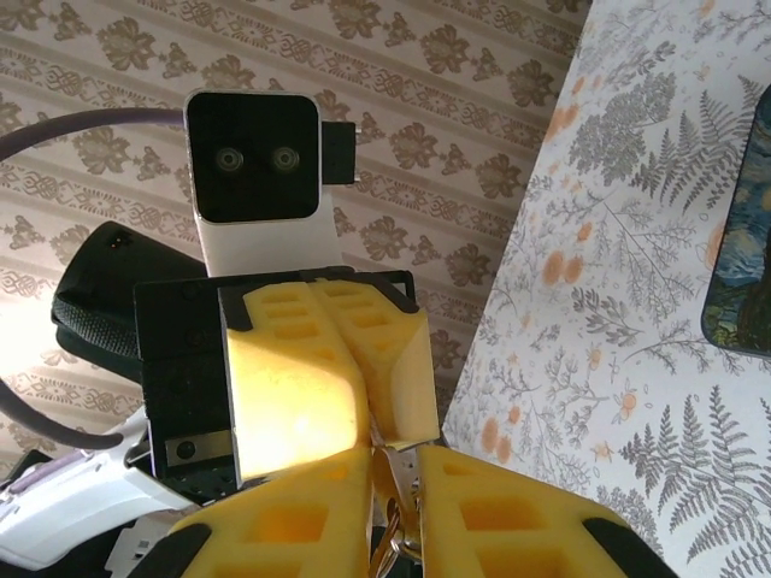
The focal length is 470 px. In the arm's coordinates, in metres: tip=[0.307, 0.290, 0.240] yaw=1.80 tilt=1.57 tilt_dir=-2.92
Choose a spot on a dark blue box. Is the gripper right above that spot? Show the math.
Dark blue box: pixel (746, 241)
Where the gripper would land: (395, 467)
Gap right in the picture ~ 0.059 m
Gap up in the picture ~ 0.122 m
Picture right, in the arm's axes = (cos(yaw), sin(yaw)) = (cos(1.80), sin(1.80)) = (-0.227, 0.974)
Picture up, in the arm's axes = (-sin(yaw), cos(yaw)) = (-0.974, -0.227)
Move = gap right * picture right + gap up * picture up = 0.059 * (-0.227, 0.974) + 0.122 * (-0.974, -0.227) = (-0.132, 0.030) m
New position = tip + move = (0.307, 0.290) + (-0.132, 0.030) = (0.175, 0.320) m
Distance to move = sqrt((-0.132)**2 + 0.030**2) = 0.135 m
Lined up (within 0.02 m)? 0.135 >= 0.02, so no
